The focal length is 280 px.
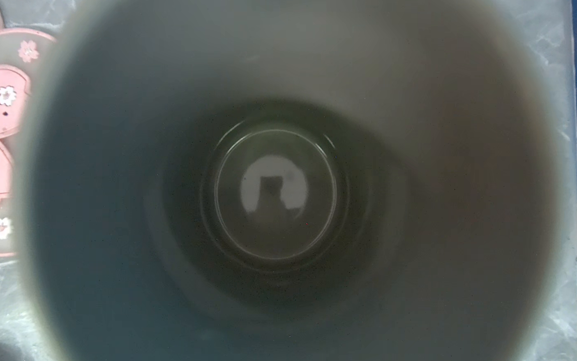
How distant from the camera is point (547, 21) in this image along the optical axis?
0.656ft

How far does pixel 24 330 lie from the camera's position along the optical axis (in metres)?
0.149

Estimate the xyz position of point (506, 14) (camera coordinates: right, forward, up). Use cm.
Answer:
(14.2, 19.4, 10.1)

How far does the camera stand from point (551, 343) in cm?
19.2

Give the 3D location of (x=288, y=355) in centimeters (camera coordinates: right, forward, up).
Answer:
(0.0, 8.6, -5.3)

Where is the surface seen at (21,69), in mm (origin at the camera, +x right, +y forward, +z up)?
(-151, 153, 58)

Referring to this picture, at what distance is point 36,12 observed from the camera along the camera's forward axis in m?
0.157

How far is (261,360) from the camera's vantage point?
83 mm

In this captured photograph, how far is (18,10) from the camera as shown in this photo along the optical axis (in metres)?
0.156

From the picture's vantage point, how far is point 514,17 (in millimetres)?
197

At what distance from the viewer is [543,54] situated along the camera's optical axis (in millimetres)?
199

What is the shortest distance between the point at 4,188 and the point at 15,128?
0.032 m

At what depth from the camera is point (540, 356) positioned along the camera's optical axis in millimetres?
190
